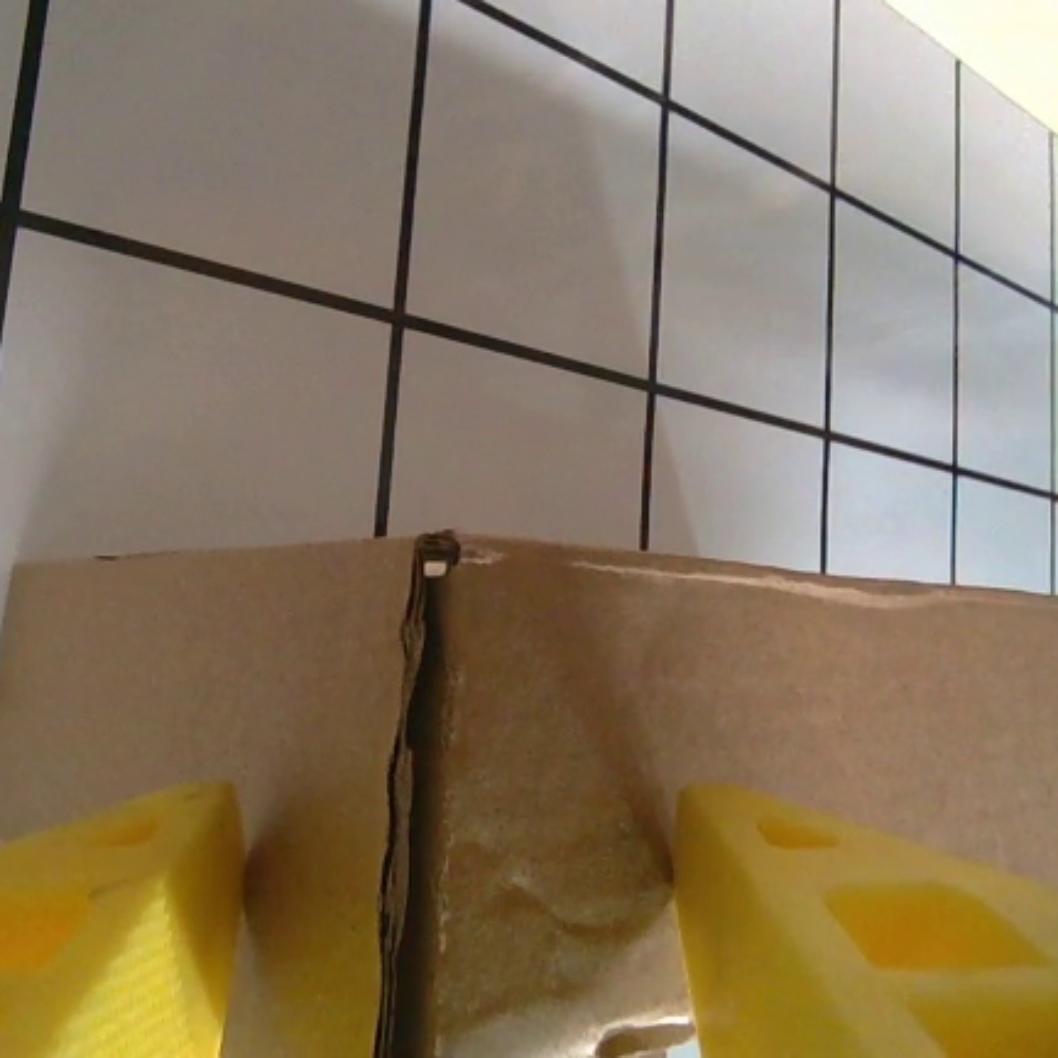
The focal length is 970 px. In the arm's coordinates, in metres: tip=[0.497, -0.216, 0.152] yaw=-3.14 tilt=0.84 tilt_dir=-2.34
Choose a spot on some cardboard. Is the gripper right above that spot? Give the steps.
Cardboard: pixel (422, 716)
Spot straight below the gripper: (453, 828)
Error right in the picture: about -0.010 m
Error up in the picture: about 0.013 m
Picture right, in the arm's axes = (cos(yaw), sin(yaw)) = (cos(-3.14), sin(-3.14)) = (-1.000, -0.002)
Picture up, in the arm's axes = (-sin(yaw), cos(yaw)) = (0.002, -1.000)
Move = error right * picture right + error up * picture up = -0.010 * (-1.000, -0.002) + 0.013 * (0.002, -1.000) = (0.010, -0.013) m
Target = tip + move = (0.497, -0.216) + (0.010, -0.013) = (0.507, -0.229) m
Distance to move = sqrt(0.010^2 + (-0.013)^2) = 0.016 m
Lined up (within 0.02 m)? 0.016 < 0.02, so yes
